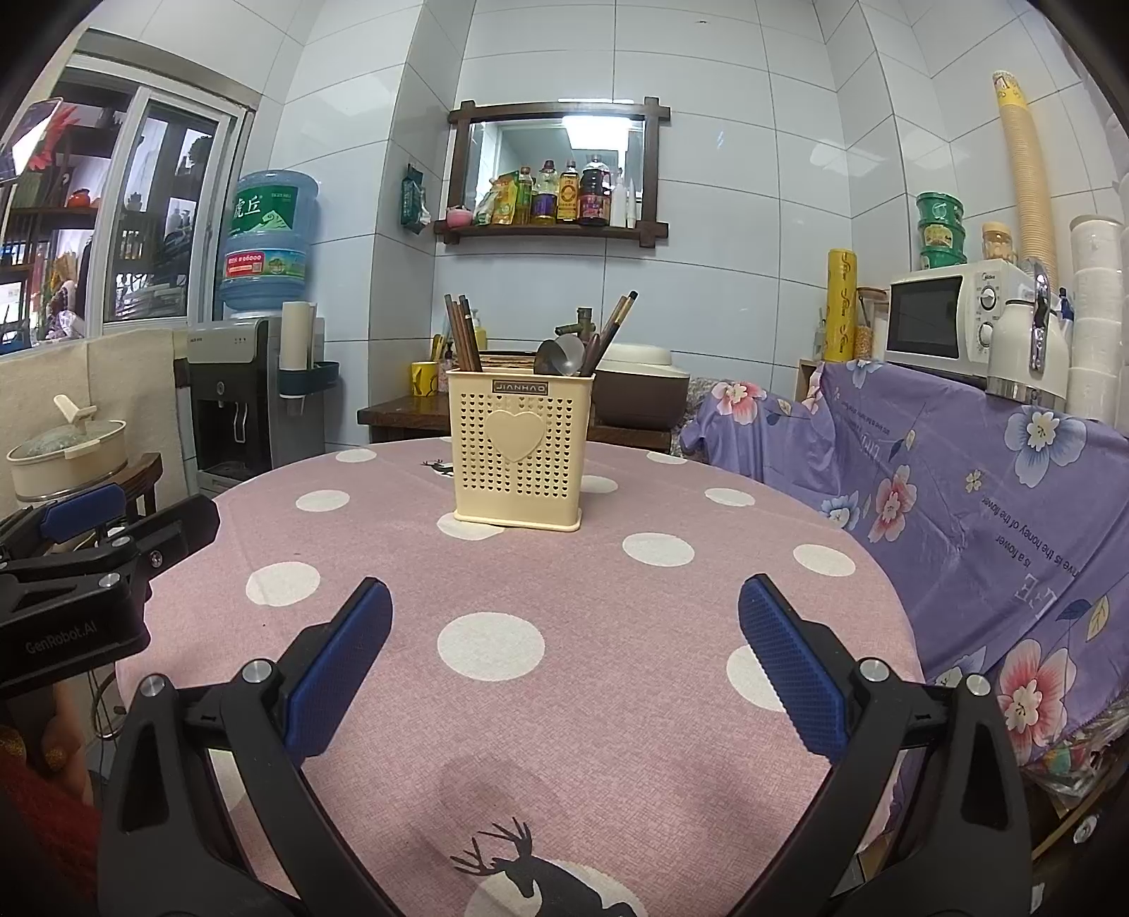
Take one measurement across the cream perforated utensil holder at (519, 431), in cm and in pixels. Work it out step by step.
Real size: about 13.1 cm
Edge pixels: (452, 446), (583, 454)
Size in the image = sqrt((583 - 452)^2 + (454 - 446)^2) = 131 px
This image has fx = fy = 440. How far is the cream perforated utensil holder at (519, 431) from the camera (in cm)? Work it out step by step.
Depth = focal length * real size / size in the image = 440 * 13.1 / 131 = 44.0 cm
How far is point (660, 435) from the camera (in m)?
0.969
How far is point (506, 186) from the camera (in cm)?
121.3
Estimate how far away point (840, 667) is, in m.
0.064
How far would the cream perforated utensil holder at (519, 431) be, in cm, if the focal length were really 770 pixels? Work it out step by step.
Depth = focal length * real size / size in the image = 770 * 13.1 / 131 = 77.0 cm
